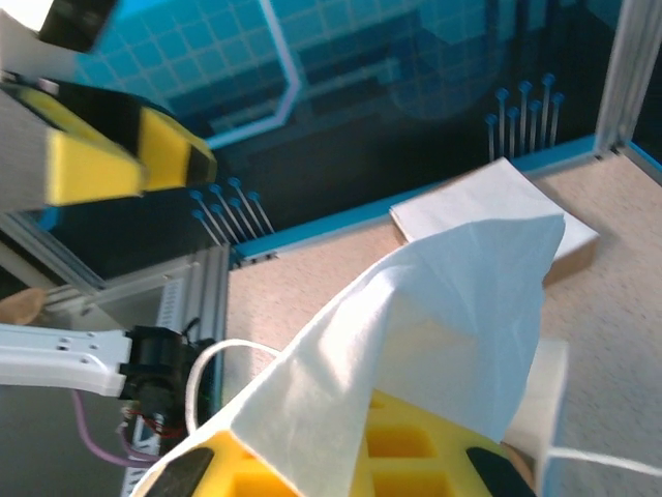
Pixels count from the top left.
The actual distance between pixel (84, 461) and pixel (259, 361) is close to 278 millimeters.
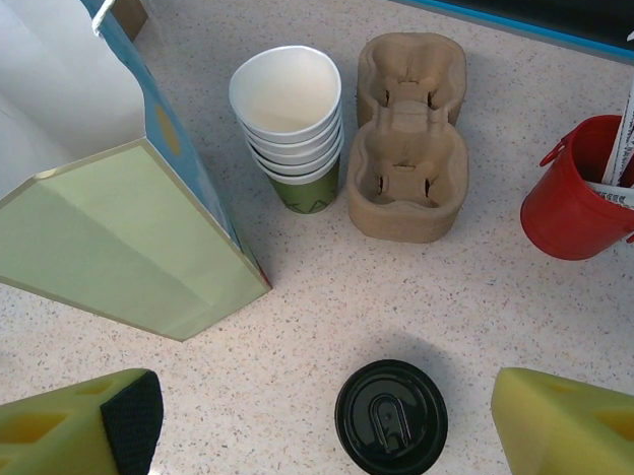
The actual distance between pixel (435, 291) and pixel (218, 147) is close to 314 millimeters.
